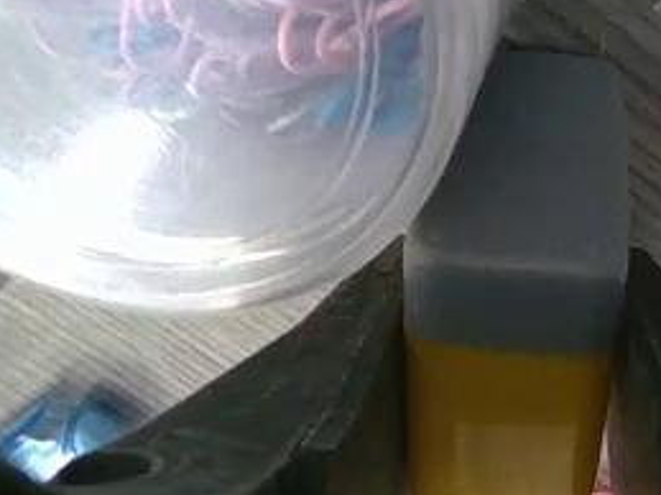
Q: Using depth, how far is the point at (590, 399) from the point at (3, 310)?
1) 20.9 cm
2) 11.2 cm
A: 2
Q: Camera distance of the point at (19, 340)?
1) 9.9 cm
2) 39.5 cm
3) 4.9 cm
4) 19.7 cm
A: 4
Q: camera to the point at (37, 348) distance pls
1) 10.9 cm
2) 19.7 cm
A: 2
Q: For this image, is the point at (287, 386) less than 4 cm away from the camera?
1) Yes
2) No
A: 2
